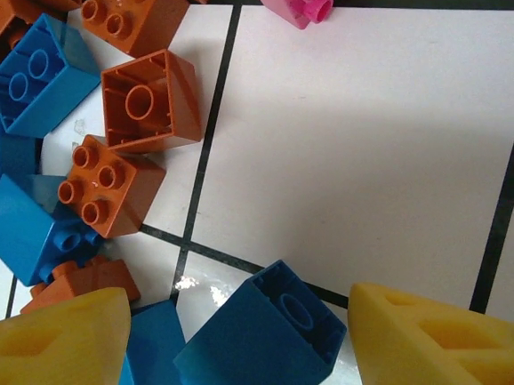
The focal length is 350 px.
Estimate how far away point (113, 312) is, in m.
0.083
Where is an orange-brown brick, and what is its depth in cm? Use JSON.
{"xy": [135, 11], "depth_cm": 13.6}
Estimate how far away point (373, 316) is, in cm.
7.7
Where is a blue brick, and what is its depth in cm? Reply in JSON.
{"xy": [48, 74], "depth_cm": 15.4}
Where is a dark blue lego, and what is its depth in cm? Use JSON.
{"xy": [156, 338], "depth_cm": 13.1}
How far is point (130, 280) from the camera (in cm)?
15.3
